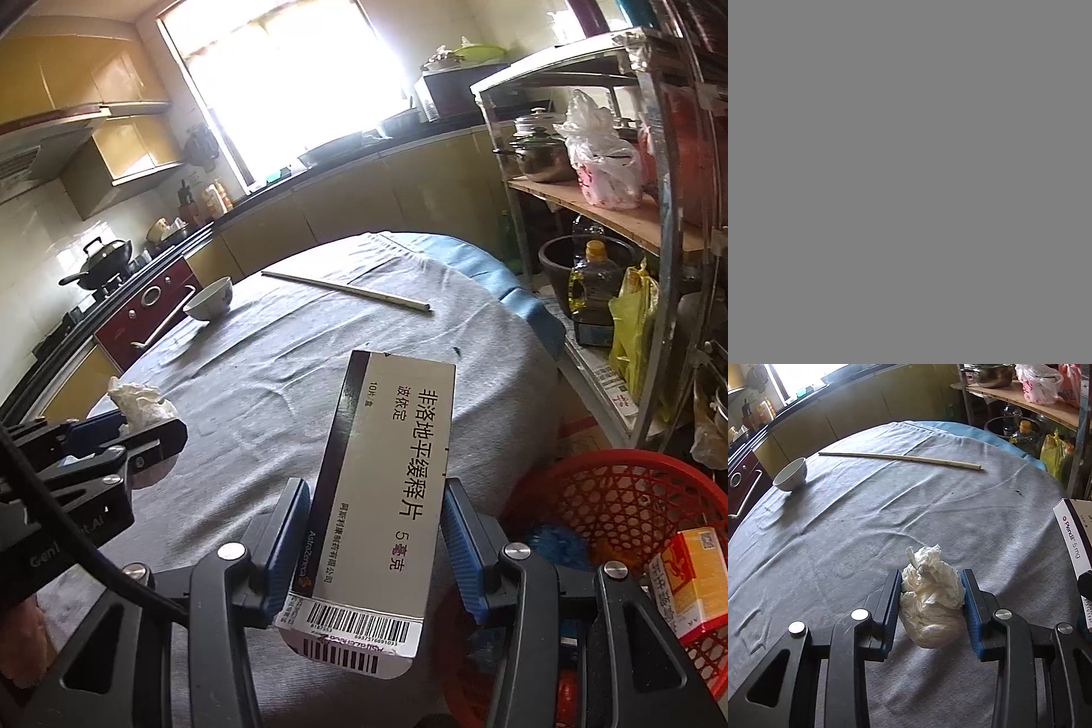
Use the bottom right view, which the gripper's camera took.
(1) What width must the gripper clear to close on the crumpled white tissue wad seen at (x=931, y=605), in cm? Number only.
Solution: 3.2
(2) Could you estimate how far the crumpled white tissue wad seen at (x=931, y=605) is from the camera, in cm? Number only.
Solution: 9.8
